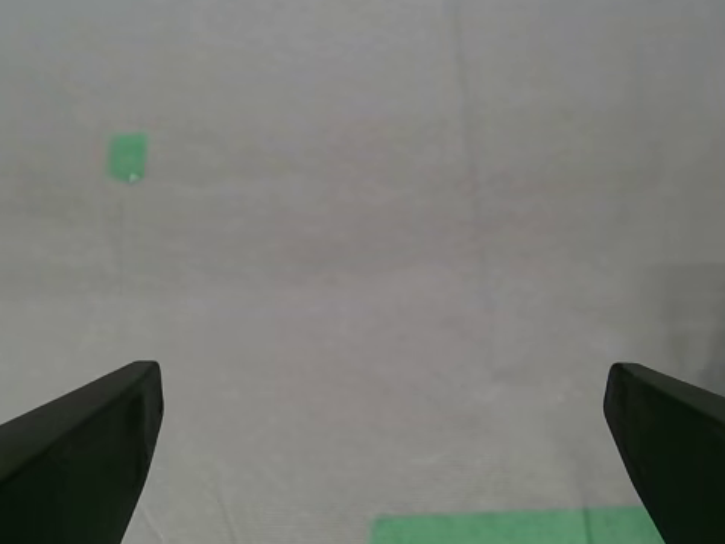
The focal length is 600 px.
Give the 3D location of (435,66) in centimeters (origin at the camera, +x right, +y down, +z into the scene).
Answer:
(3.8, -10.9, 32.2)

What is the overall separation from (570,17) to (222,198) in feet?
0.705

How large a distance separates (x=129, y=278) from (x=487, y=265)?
171 mm

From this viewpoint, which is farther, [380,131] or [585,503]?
[380,131]

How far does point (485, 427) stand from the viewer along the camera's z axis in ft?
0.882

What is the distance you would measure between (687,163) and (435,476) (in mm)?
205

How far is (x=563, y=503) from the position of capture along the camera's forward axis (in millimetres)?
261

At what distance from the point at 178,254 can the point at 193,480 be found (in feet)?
0.345

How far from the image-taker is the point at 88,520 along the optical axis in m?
0.078

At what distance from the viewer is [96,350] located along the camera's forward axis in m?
0.267

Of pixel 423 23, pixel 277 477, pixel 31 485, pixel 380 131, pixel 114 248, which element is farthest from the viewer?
pixel 423 23

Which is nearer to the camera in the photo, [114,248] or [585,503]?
[585,503]

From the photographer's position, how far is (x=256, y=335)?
0.274m

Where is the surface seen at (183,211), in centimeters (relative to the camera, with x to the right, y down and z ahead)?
(-8.9, -2.9, 29.0)

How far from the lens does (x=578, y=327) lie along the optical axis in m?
0.286

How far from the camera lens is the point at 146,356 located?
0.880 ft

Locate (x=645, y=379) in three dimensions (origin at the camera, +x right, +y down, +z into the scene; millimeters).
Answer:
(45, 17, 98)

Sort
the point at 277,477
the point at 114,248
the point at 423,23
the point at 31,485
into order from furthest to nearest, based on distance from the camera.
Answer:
the point at 423,23 → the point at 114,248 → the point at 277,477 → the point at 31,485

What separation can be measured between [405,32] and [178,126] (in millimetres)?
132

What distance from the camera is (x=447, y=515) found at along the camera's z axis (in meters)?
0.256

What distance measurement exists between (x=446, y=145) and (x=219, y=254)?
12.7cm

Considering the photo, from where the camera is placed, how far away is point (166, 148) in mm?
299
